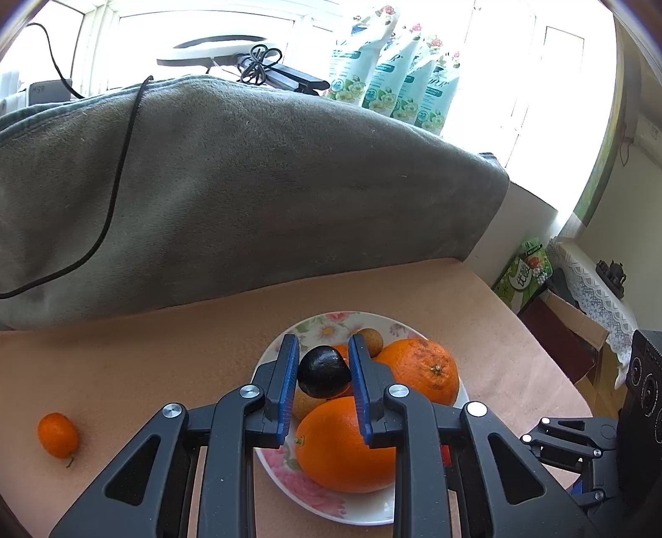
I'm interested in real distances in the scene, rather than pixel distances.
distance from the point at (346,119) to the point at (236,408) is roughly 8 inches
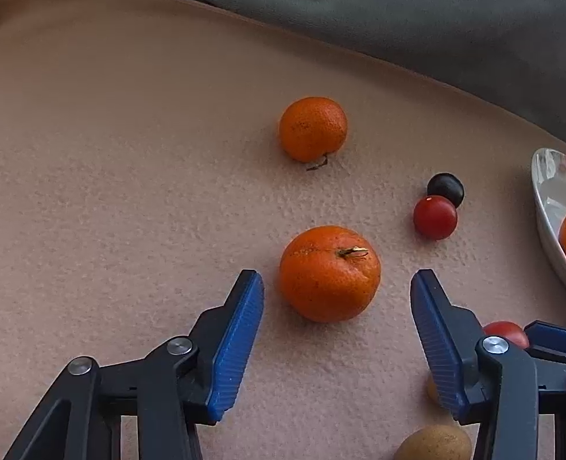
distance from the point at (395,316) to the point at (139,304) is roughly 4 inches
